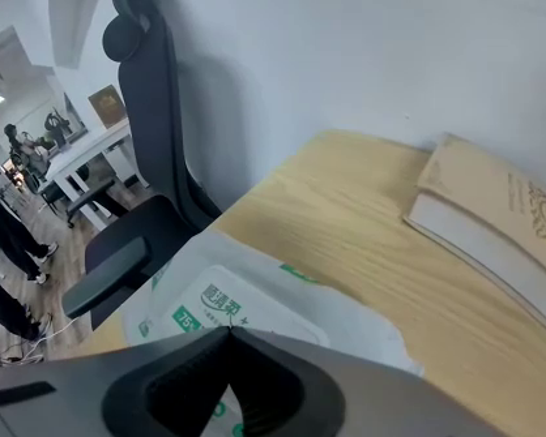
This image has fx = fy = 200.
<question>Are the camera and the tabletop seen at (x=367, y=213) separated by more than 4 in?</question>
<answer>yep</answer>
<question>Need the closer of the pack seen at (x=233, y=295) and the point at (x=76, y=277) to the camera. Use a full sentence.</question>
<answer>Comparing the pack seen at (x=233, y=295) and the point at (x=76, y=277), the smaller distance from the camera belongs to the pack seen at (x=233, y=295).</answer>
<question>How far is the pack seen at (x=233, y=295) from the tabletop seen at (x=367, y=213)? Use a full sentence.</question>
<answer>A string stretched from the pack seen at (x=233, y=295) to the tabletop seen at (x=367, y=213) would measure 6.5 in.</answer>
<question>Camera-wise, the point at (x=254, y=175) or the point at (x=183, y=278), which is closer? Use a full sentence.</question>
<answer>Weighing the point at (x=254, y=175) against the point at (x=183, y=278) for camera distance, the nearer is the point at (x=183, y=278).</answer>
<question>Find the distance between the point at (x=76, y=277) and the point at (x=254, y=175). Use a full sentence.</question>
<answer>Measured point to point, the point at (x=76, y=277) and the point at (x=254, y=175) are 69.1 in apart.</answer>
